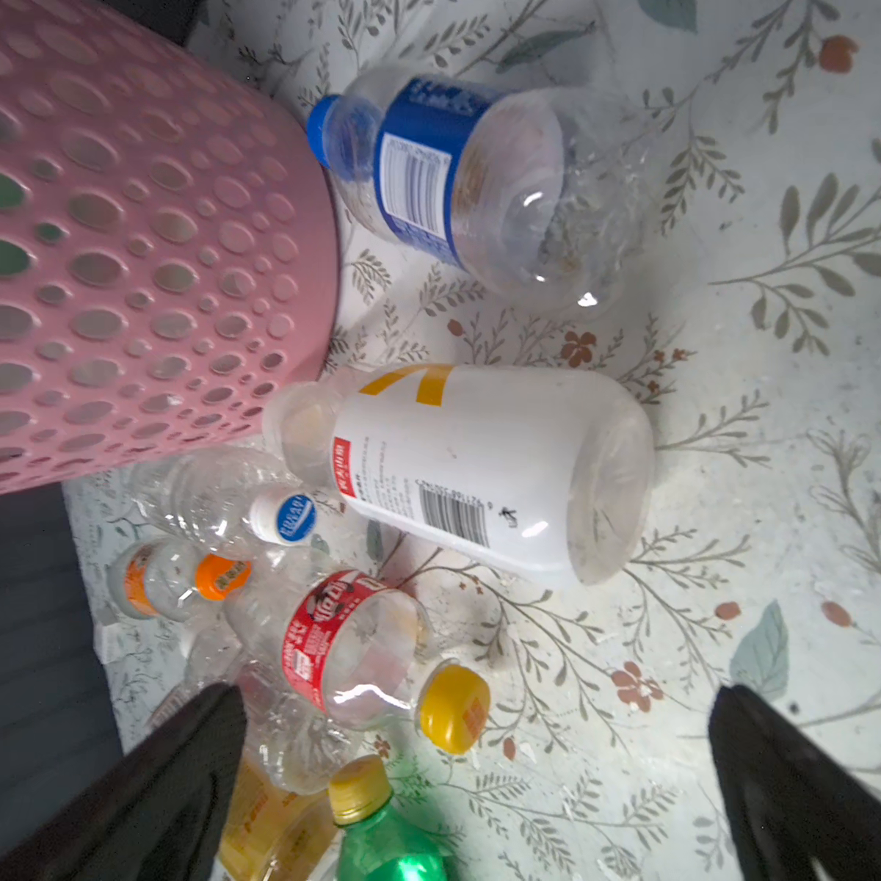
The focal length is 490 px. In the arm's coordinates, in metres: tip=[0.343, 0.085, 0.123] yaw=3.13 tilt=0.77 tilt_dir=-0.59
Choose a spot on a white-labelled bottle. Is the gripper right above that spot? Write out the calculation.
White-labelled bottle: at (486, 465)
Going straight down, the gripper lands at: (663, 556)
Offset right in the image ≈ -0.028 m
Offset up in the image ≈ 0.038 m
Image right, in the arm's axes = (cos(yaw), sin(yaw)) = (cos(3.13), sin(3.13)) = (-1.000, 0.012)
Image up, in the arm's axes = (-sin(yaw), cos(yaw)) = (-0.012, -1.000)
Move = offset right · image right + offset up · image up = -0.028 · (-1.000, 0.012) + 0.038 · (-0.012, -1.000) = (0.028, -0.038) m
Target = tip + move = (0.343, 0.085) + (0.028, -0.038) = (0.371, 0.047) m
Length of the move = √(0.028² + (-0.038)²) = 0.047 m
Lined up (within 0.02 m)? 0.047 ≥ 0.02, so no
